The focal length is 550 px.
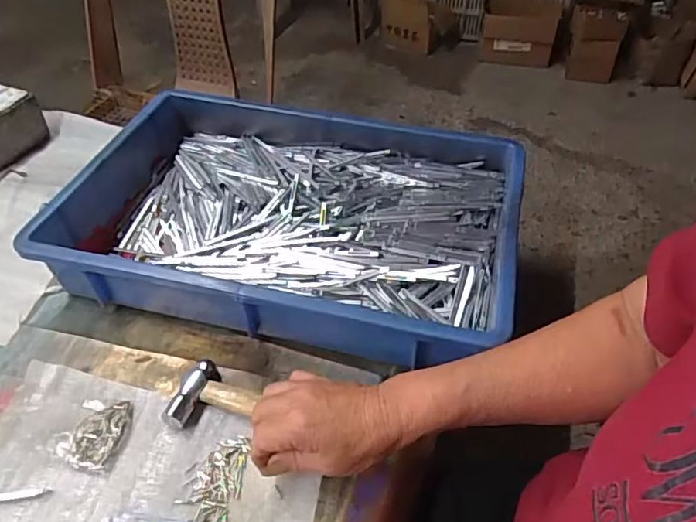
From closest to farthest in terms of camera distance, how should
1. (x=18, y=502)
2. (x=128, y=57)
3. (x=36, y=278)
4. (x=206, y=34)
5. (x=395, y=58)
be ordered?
1. (x=18, y=502)
2. (x=36, y=278)
3. (x=206, y=34)
4. (x=128, y=57)
5. (x=395, y=58)

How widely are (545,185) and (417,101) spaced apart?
530 mm

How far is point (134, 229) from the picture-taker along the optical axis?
599 millimetres

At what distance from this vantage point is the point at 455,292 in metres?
0.491

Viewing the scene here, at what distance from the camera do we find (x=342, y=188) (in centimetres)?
59.2

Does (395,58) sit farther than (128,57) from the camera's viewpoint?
Yes

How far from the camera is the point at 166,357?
1.606 feet

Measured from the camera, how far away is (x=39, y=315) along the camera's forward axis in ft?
1.716

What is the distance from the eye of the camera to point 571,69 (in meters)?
1.671

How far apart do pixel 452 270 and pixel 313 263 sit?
129mm

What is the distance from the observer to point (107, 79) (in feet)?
3.364

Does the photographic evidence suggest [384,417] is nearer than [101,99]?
Yes

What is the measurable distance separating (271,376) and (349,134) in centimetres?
29.4

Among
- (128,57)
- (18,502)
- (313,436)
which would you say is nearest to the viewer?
(313,436)

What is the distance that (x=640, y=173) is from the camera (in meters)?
1.428

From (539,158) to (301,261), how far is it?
1.157 m

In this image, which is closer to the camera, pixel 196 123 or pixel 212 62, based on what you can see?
pixel 196 123

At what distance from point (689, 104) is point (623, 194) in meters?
0.416

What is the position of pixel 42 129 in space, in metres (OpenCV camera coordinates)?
(-0.388, -0.167, 0.712)

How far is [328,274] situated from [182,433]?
182mm

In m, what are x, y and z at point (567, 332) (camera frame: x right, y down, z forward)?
(0.151, 0.049, 0.376)

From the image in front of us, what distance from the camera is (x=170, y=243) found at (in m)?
0.576

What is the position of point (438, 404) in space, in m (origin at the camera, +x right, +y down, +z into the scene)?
(0.061, 0.097, 0.370)
